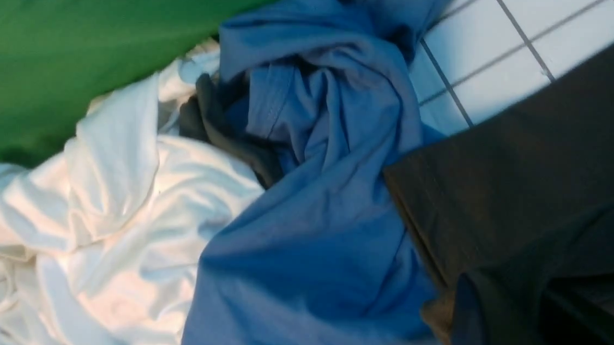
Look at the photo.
The point at (415,303) — depth?
A) 6.0 in
B) 3.8 in
C) 9.4 in
C) 9.4 in
The point at (354,32) — depth?
A) 9.5 in
B) 6.7 in
C) 13.6 in
D) 4.7 in
A) 9.5 in
The point at (525,53) — depth?
A) 10.5 in
B) 19.2 in
A) 10.5 in
The point at (193,288) — depth?
A) 9.6 in
B) 15.3 in
C) 24.3 in
A) 9.6 in
The point at (475,176) — depth?
A) 2.7 in
B) 18.3 in
C) 5.1 in
D) 9.6 in
D) 9.6 in
The point at (438,236) — depth?
A) 9.3 in
B) 4.6 in
A) 9.3 in
How far do you reckon the point at (475,176) is from the point at (415,303)?
A) 1.4 in
B) 5.3 in
C) 2.7 in
C) 2.7 in
The point at (214,36) — depth?
A) 17.0 in
B) 4.3 in
C) 6.8 in
D) 10.7 in
D) 10.7 in
